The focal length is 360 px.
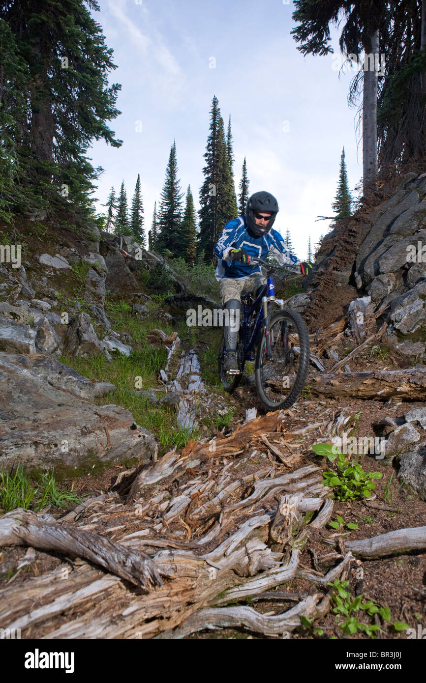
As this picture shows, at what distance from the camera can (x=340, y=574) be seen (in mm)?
2332

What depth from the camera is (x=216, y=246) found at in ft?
18.4

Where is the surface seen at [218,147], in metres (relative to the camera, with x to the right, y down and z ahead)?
(0.67, -23.08, 42.44)

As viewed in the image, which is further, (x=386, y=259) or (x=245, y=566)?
(x=386, y=259)

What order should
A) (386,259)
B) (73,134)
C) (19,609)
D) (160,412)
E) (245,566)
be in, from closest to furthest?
(19,609), (245,566), (160,412), (386,259), (73,134)

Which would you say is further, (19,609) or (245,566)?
(245,566)

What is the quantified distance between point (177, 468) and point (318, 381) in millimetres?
2530

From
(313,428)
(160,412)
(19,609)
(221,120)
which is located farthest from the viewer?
(221,120)

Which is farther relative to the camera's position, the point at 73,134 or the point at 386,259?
the point at 73,134

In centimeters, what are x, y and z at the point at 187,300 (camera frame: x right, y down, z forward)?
(-87, -141, 1232)

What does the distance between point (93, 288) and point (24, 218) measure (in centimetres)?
244

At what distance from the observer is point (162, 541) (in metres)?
2.40

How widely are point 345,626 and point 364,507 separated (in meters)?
1.21

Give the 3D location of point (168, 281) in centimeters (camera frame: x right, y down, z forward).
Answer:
(-175, -239, 1420)

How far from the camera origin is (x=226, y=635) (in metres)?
2.02

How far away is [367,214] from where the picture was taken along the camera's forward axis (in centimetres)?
855

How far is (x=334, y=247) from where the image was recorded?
29.8ft

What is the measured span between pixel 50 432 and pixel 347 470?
2901mm

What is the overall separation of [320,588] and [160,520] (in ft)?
3.93

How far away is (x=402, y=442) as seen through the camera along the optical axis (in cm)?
354

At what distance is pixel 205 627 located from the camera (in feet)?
6.61

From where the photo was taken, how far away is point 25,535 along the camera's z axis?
2309 millimetres

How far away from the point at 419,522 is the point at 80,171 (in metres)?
10.5
